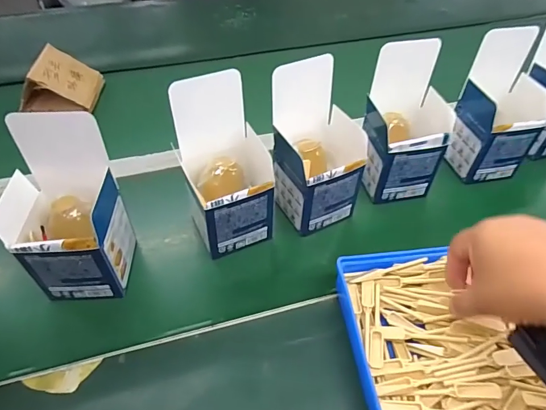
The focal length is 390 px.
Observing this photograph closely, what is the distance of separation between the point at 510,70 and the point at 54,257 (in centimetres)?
61.1

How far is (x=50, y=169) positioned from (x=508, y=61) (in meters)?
0.585

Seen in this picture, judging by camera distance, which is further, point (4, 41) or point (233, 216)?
point (4, 41)

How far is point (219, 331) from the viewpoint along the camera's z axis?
1.323 feet

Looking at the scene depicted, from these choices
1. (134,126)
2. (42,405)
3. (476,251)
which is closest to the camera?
(476,251)

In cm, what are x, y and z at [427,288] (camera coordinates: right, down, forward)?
(16.4, 8.9, 42.0)

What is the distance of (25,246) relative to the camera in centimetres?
36.2

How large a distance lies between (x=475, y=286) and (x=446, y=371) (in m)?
0.089

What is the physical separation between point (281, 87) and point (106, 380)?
1.129ft

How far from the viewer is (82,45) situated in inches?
32.12

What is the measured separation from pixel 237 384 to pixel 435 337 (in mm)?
195

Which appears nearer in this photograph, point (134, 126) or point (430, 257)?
point (430, 257)

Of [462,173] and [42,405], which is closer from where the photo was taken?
[42,405]

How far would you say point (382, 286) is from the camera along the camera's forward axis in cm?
41.5

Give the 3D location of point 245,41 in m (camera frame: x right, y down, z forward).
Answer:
(-0.062, -0.367, 0.884)

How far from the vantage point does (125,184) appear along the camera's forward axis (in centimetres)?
46.0

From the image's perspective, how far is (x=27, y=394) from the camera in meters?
0.352

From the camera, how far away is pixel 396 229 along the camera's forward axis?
1.787ft

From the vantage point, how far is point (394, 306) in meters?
0.405

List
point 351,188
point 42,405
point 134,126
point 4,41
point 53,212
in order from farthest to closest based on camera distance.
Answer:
point 4,41
point 134,126
point 351,188
point 53,212
point 42,405

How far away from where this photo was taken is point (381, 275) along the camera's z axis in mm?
419

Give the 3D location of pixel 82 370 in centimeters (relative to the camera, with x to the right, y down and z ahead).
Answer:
(-18.3, 15.9, 37.5)
